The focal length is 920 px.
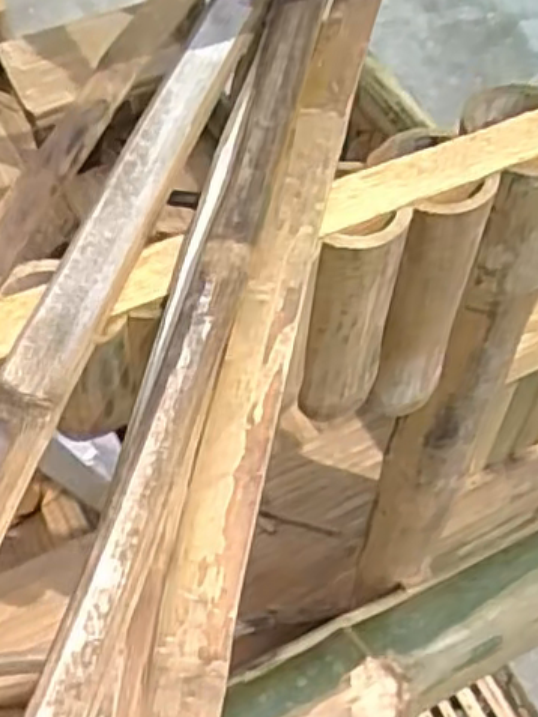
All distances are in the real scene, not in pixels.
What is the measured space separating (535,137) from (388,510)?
594 millimetres

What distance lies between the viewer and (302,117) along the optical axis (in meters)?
0.680

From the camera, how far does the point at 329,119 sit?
2.276 feet

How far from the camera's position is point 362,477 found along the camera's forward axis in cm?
198.6

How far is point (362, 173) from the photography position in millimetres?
686

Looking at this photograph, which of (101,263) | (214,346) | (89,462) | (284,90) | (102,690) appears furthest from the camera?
(89,462)

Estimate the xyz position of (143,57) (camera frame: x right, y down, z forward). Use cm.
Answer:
(-10.0, -23.8, 73.5)

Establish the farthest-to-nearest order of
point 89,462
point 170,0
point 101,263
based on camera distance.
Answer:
point 89,462 > point 170,0 > point 101,263

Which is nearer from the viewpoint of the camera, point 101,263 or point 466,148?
point 101,263

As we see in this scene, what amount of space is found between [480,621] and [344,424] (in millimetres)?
1527

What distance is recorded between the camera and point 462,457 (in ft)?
3.402

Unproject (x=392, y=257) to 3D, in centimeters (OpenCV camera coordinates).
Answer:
(8.9, -7.2, 66.3)

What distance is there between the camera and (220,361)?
544 mm

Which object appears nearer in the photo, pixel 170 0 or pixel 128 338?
pixel 128 338

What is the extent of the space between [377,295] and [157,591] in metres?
0.307

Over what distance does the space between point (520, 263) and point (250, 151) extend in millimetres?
256

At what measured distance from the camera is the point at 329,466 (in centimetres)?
200.2

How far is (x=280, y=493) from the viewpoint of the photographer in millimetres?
2004

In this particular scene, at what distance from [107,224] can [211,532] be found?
247mm

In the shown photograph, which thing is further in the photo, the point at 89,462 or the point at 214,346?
the point at 89,462

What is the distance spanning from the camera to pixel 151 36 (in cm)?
74.4

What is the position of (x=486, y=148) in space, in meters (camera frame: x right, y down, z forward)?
(0.166, -0.161, 0.710)

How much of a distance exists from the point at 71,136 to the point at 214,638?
0.381 metres
